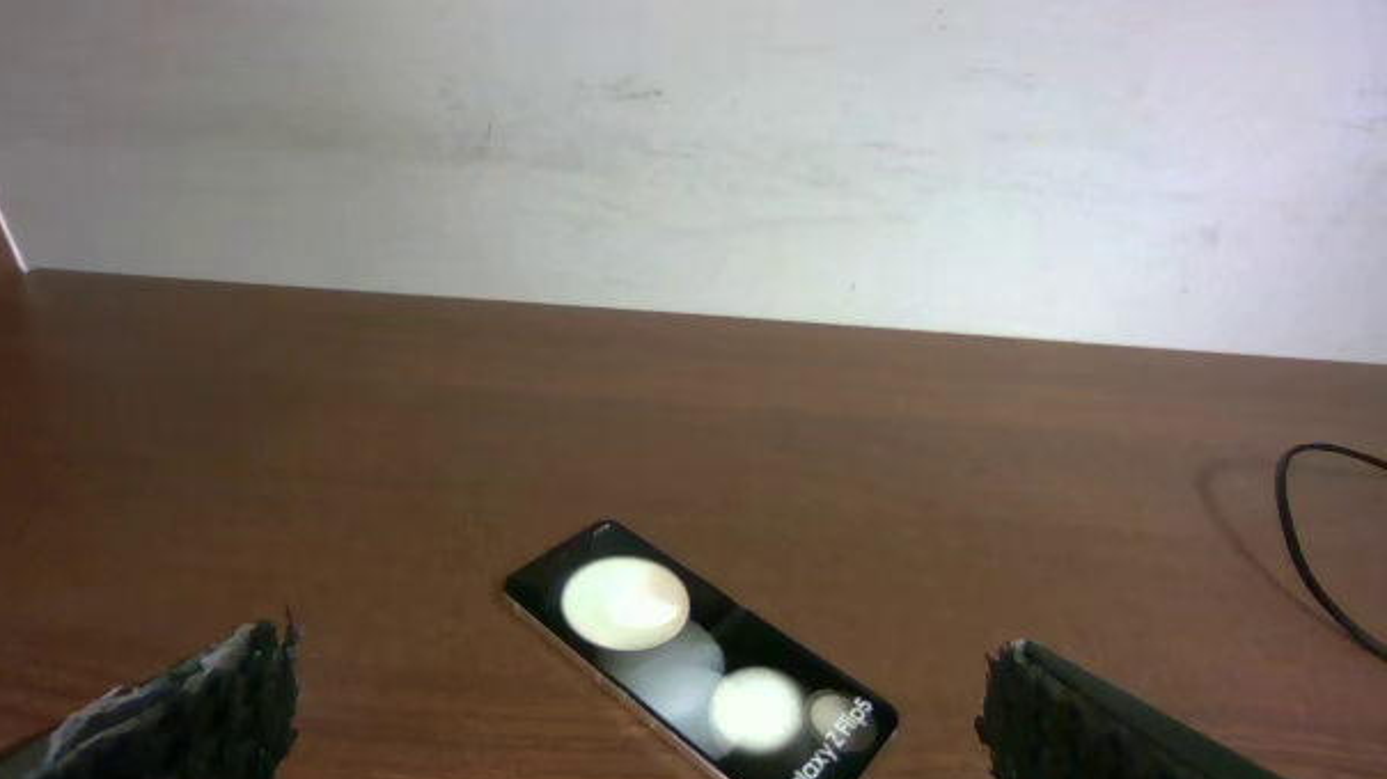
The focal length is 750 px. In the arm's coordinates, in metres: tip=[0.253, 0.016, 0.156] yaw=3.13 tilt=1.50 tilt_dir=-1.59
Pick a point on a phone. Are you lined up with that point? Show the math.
Phone: at (773, 720)
Spot straight below the gripper: below the picture
Gap right in the picture ≈ 0.054 m
Gap up in the picture ≈ 0.121 m
Picture right, in the arm's axes = (cos(yaw), sin(yaw)) = (cos(3.13), sin(3.13)) = (-1.000, 0.012)
Picture up, in the arm's axes = (-sin(yaw), cos(yaw)) = (-0.012, -1.000)
Move = gap right × picture right + gap up × picture up = 0.054 × (-1.000, 0.012) + 0.121 × (-0.012, -1.000) = (-0.055, -0.120) m
Goal = tip + move = (0.253, 0.016) + (-0.055, -0.120) = (0.198, -0.104) m
Distance to move = √((-0.055)² + (-0.120)²) = 0.132 m
Lined up (within 0.02 m)? 0.132 ≥ 0.02, so no
